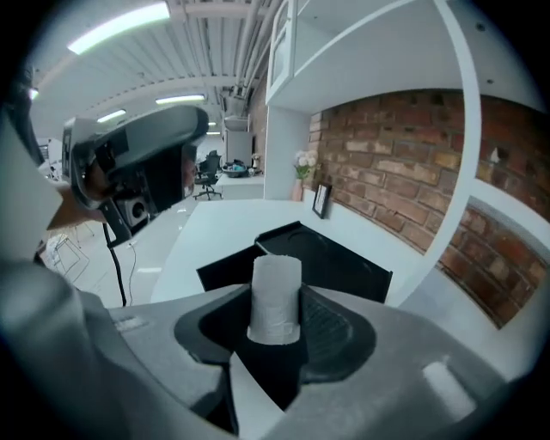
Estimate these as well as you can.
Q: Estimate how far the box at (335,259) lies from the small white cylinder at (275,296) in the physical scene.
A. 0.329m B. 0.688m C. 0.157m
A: C
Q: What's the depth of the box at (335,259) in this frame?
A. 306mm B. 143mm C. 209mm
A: C
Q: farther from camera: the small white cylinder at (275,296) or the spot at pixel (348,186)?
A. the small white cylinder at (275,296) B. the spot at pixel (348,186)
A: B
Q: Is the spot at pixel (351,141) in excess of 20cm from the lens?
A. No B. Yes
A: B
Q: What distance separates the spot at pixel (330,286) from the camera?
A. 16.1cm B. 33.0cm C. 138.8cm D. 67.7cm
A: A
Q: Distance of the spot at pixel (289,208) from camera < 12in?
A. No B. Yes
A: A
